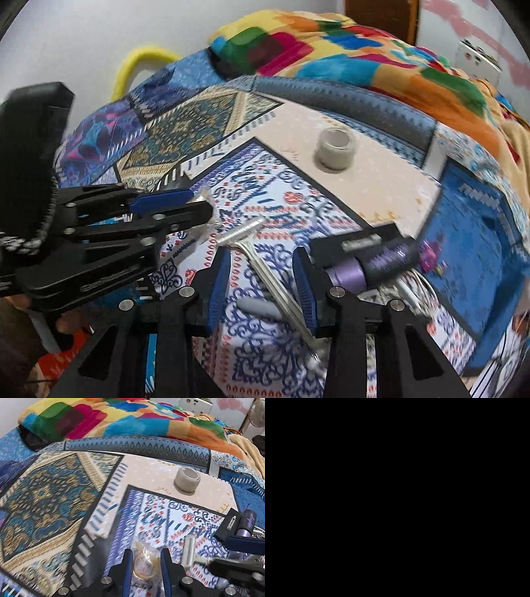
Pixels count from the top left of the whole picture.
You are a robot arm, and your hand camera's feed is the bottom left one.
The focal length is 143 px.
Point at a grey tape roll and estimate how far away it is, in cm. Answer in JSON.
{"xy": [187, 479], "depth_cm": 19.3}
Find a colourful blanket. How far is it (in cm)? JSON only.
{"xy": [110, 414], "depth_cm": 36.7}
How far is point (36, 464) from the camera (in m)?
0.193
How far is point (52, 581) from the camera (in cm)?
10.1
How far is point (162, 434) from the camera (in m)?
0.302
